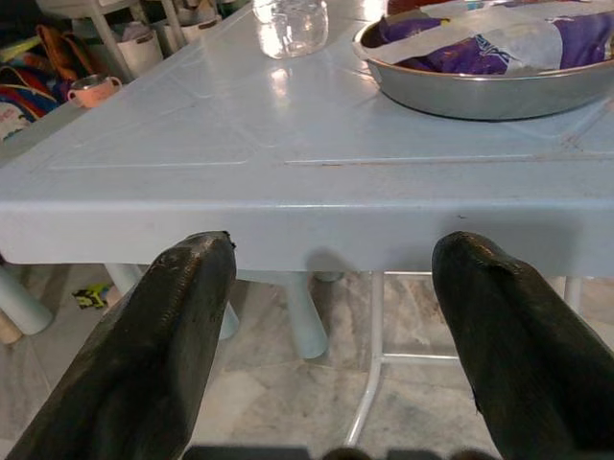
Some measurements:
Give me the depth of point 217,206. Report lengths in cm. 18.5 cm
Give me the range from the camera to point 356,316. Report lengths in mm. 1053 mm
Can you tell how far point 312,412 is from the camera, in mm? 872 mm
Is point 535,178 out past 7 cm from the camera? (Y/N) Y
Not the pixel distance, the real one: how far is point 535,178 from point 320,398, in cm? 83.5 cm
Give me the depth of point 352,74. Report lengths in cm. 30.9 cm
